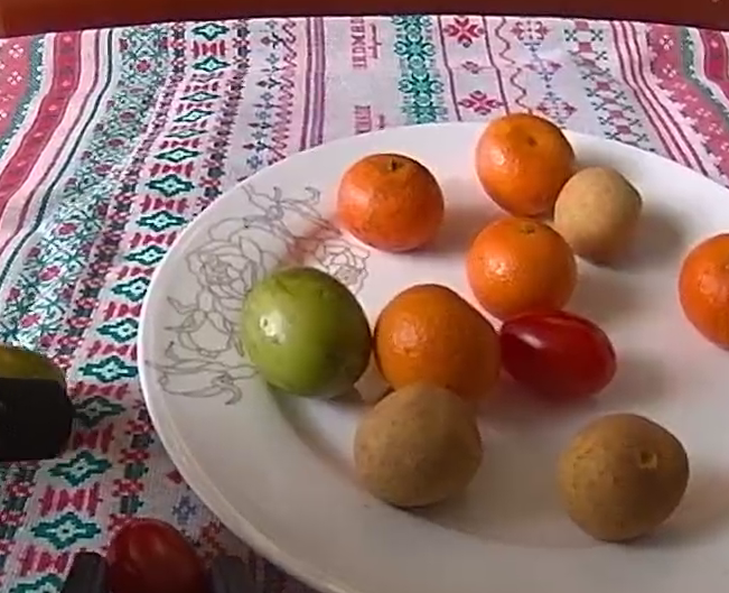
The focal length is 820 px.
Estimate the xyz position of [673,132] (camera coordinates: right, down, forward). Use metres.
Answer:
(0.132, -0.069, 0.329)

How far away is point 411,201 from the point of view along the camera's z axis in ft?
0.800

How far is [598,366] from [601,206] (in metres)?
0.061

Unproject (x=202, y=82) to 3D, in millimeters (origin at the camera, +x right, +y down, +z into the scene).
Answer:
(-68, -95, 355)

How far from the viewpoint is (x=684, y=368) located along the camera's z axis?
21.7 centimetres

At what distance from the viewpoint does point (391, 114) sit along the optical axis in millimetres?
336

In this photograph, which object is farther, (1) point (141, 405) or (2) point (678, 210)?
(2) point (678, 210)

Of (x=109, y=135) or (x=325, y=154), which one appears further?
(x=109, y=135)

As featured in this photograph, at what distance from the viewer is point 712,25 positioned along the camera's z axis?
0.387 m

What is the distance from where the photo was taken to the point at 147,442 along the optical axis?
7.78 inches

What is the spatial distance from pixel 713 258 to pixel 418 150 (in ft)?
0.374

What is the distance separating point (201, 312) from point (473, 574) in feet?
0.342

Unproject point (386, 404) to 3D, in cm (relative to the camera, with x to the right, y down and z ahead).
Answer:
(0.5, 2.2, 17.5)

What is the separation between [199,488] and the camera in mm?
170

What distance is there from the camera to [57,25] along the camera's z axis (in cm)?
40.3

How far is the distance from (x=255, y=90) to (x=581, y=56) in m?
0.154

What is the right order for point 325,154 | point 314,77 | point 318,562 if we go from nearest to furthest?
point 318,562 < point 325,154 < point 314,77

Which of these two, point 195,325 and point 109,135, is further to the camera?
point 109,135

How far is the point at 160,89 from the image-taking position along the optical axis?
1.183 ft

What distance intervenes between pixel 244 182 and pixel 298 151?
42 millimetres

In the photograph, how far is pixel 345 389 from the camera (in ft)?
0.653

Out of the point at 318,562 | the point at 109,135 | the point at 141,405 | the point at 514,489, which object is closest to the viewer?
the point at 318,562

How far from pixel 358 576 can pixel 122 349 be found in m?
0.107
